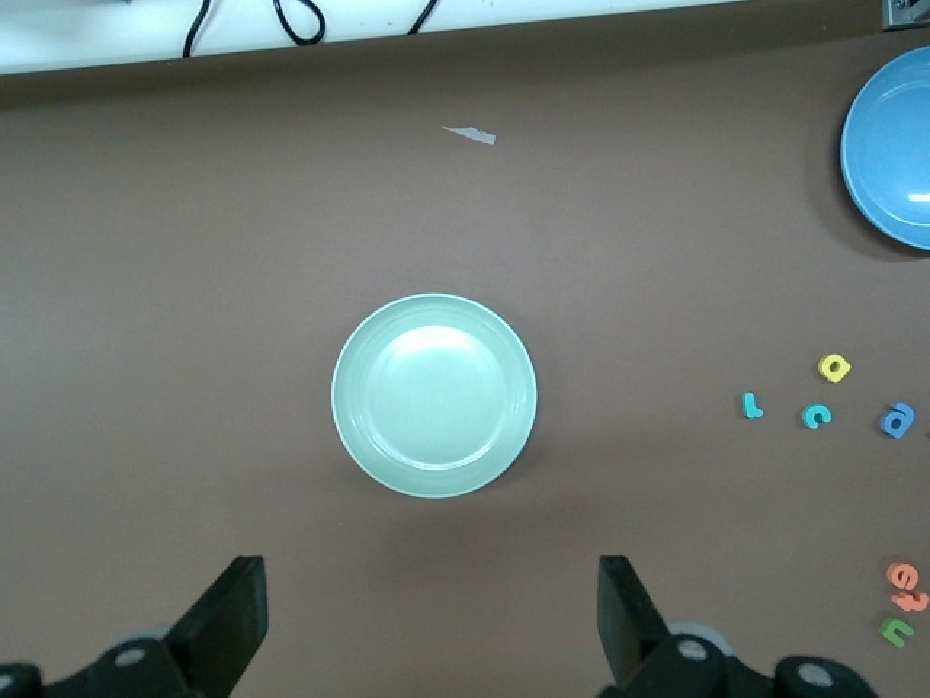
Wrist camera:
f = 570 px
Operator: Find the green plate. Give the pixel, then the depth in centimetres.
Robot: x=433, y=396, 56.4 cm
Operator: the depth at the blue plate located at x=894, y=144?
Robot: About 55.3 cm
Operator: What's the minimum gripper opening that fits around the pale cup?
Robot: Pale cup not visible
